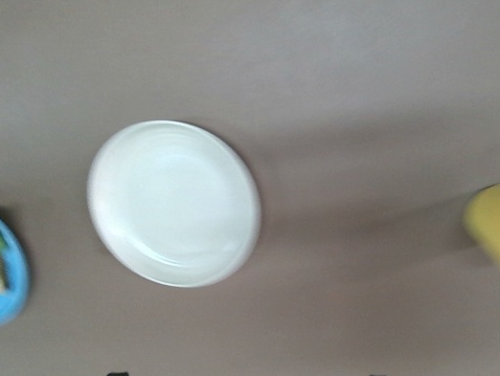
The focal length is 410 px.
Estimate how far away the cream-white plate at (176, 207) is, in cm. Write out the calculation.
Actual span ≈ 19.9 cm
Edge pixels: (174, 122), (174, 285)
Span in pixels = 285 − 122 = 163 px
Distance = focal length × actual span ÷ span in pixels = 410 × 19.9 ÷ 163 = 50.1 cm
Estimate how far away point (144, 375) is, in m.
0.593
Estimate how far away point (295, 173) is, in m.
0.459
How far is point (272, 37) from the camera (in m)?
0.413
